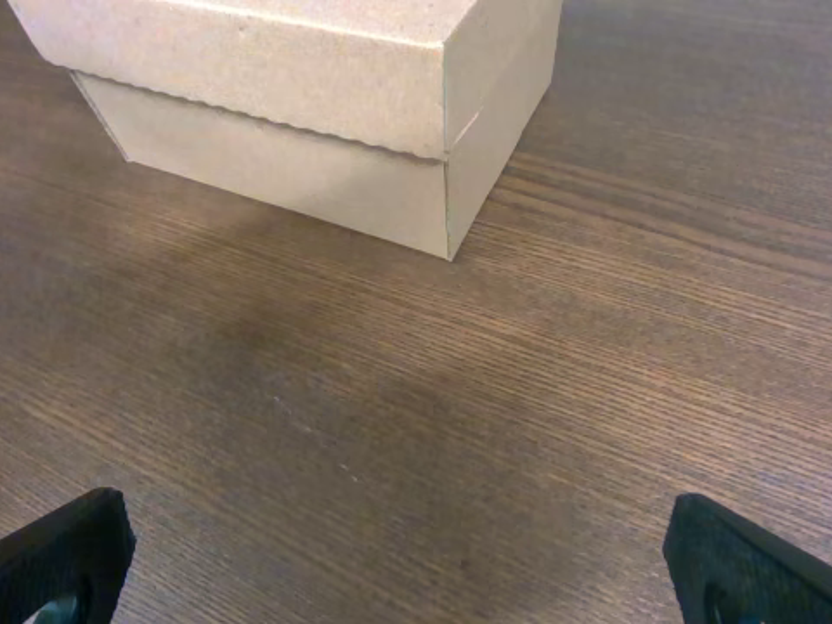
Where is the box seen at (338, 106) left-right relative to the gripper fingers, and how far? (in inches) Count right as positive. -0.9
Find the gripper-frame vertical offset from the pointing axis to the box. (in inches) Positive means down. -2.1
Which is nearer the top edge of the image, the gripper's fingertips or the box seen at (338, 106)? the box seen at (338, 106)
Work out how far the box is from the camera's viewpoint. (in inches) 7.7
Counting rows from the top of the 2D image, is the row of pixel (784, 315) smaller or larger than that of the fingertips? smaller
